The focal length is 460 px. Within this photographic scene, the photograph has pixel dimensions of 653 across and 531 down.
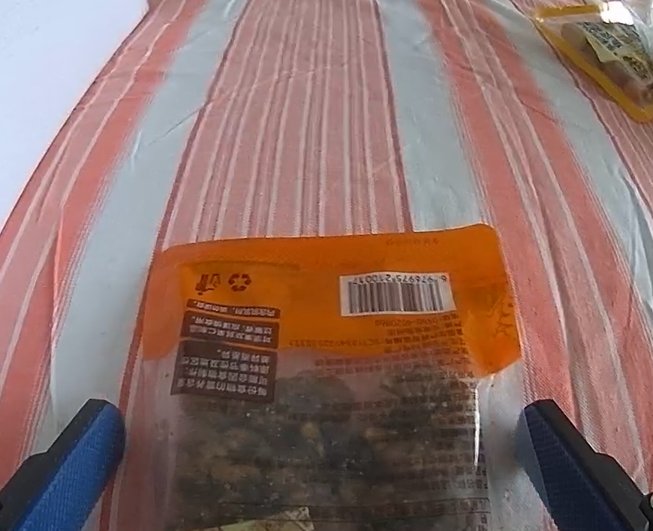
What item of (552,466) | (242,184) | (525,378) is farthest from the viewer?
(242,184)

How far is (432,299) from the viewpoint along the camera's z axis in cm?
12.1

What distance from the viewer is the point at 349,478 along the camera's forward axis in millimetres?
90

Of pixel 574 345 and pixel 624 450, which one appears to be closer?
pixel 624 450

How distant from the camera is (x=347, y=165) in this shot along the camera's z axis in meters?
0.169

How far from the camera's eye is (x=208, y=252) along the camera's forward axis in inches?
5.23

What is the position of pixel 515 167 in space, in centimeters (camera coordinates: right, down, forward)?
(7.6, -3.9, 17.2)

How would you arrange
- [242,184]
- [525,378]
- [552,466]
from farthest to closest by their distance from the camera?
[242,184] → [525,378] → [552,466]

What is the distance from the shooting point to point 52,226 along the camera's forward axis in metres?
0.152

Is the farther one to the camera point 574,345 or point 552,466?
point 574,345

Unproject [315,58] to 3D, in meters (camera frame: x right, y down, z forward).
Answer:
(-0.005, -0.105, 0.219)

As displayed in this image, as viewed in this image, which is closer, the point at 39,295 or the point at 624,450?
the point at 624,450

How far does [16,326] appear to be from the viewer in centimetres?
12.7

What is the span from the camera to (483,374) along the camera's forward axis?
11.5cm

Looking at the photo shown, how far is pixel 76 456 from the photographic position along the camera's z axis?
3.20 inches

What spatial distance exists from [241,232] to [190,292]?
0.113 feet

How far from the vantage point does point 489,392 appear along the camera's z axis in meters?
0.118

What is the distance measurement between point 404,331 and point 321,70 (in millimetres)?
148

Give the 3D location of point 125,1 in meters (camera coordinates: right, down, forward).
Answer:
(-0.122, -0.162, 0.231)

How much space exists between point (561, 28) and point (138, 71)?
24.4 cm

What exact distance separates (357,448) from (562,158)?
0.153 meters

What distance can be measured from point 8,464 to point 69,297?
2.28 inches

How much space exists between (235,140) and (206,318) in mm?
89
